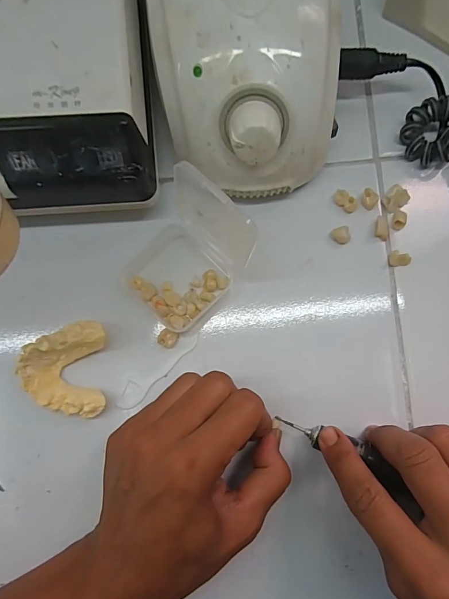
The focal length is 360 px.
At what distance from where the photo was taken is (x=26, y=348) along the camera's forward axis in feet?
0.767

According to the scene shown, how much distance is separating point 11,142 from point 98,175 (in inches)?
1.62

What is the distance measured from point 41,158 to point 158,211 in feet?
0.216

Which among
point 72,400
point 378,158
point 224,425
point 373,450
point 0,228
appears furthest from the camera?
point 378,158

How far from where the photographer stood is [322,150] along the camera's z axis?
0.237 m

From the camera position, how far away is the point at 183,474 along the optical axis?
162 millimetres

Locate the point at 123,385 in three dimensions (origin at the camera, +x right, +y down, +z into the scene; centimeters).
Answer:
(-6.7, 6.1, 24.8)

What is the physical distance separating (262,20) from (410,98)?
131 millimetres

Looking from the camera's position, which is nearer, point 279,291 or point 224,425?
point 224,425

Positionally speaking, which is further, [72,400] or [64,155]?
[72,400]

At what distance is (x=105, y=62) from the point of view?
0.212 m

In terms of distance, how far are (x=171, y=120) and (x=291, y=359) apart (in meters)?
0.161

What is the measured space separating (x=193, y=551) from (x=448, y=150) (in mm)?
297

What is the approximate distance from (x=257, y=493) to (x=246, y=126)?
19.8cm

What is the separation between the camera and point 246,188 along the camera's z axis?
245mm

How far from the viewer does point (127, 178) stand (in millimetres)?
219

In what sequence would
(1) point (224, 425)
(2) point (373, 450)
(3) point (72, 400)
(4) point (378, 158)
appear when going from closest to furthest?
1. (1) point (224, 425)
2. (2) point (373, 450)
3. (3) point (72, 400)
4. (4) point (378, 158)

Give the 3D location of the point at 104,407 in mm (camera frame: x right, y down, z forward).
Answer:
(-77, 73, 237)

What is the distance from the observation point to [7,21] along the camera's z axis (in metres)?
0.214

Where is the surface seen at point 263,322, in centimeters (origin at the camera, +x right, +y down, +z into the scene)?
(2.8, 1.8, 24.9)

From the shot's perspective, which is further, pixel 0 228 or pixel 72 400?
pixel 72 400

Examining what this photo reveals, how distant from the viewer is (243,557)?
0.221 metres

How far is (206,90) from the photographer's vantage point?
0.687ft
